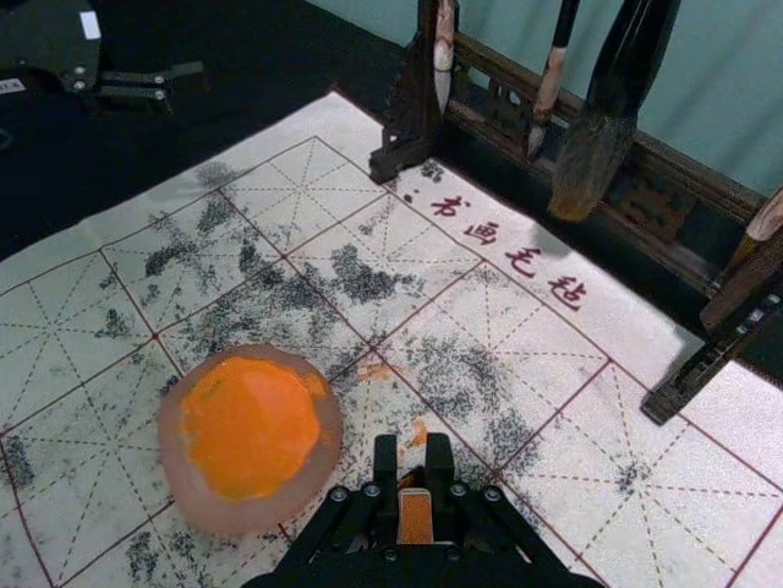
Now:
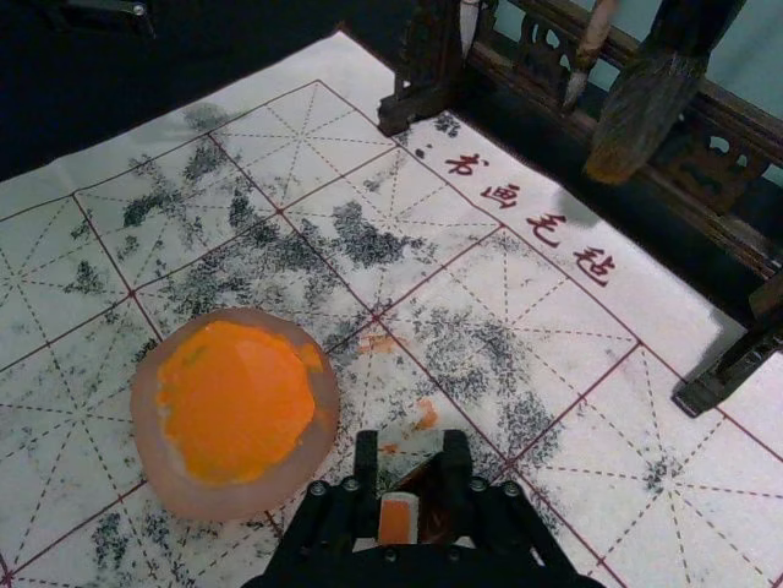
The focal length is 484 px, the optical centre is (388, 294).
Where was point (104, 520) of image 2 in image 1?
[137, 538]
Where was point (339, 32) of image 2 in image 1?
[332, 92]
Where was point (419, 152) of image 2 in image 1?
[407, 197]
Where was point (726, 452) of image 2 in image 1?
[690, 455]
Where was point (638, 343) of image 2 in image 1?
[608, 360]
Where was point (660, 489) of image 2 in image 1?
[631, 491]
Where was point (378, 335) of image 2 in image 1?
[375, 363]
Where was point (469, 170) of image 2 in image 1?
[452, 212]
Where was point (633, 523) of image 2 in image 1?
[607, 522]
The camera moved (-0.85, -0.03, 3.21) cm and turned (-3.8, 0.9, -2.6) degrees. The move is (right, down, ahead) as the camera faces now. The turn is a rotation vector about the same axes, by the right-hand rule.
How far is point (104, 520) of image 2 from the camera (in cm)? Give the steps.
Match in image 1: (137, 538)
Lens distortion: small
Corrected for the turn = (137, 538) rotated by (3.8, -0.9, 2.6) degrees = (125, 489)
Disparity in y = 489 - 520 = -31 px
Pixels from centre = 489 - 294 = 195 px
Depth = (focal length · move down - pixels from centre · move ahead) / disparity = (484 · (-0.03) - 195 · 3.21) / (-31) = (-14.52 - 625.95) / (-31) = -640.47 / (-31) = 20.7 cm
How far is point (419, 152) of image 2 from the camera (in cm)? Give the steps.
Match in image 1: (407, 197)
Lens distortion: small
Corrected for the turn = (407, 197) rotated by (3.8, -0.9, 2.6) degrees = (405, 164)
Disparity in x = 405 - 419 = -14 px
Pixels from centre = 405 - 388 = 17 px
Depth = (focal length · move right - pixels from centre · move ahead) / disparity = (484 · (-0.85) - 17 · 3.21) / (-14) = (-411.4 - 54.57) / (-14) = -465.97 / (-14) = 33.3 cm
